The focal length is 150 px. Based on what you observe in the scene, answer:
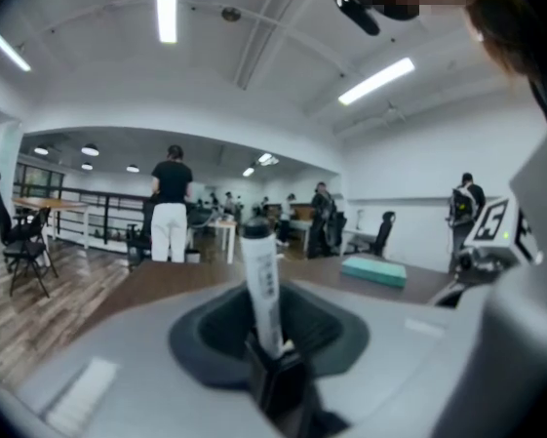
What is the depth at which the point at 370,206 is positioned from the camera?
2924 millimetres

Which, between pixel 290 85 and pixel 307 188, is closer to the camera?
pixel 290 85

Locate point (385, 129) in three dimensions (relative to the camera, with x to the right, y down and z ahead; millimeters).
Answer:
(2372, -1817, 2331)

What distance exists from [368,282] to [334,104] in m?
3.080

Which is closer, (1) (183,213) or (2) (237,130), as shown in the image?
(1) (183,213)

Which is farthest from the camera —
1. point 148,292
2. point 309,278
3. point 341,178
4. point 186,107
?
point 341,178

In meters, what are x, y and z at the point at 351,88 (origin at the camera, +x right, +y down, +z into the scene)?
(1.103, -1.763, 1.445)

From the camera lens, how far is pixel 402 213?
7.599 feet

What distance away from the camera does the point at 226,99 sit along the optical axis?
207.0cm

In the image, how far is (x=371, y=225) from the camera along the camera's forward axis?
2.916 metres

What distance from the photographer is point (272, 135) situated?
8.264 feet

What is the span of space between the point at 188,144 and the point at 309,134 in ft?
13.511

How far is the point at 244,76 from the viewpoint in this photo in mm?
1909

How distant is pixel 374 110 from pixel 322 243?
9.242ft

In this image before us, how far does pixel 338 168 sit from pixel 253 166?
2672 millimetres

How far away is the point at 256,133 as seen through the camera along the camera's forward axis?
2.385m

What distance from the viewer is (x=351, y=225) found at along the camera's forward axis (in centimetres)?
337.1

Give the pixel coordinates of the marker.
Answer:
(262, 280)
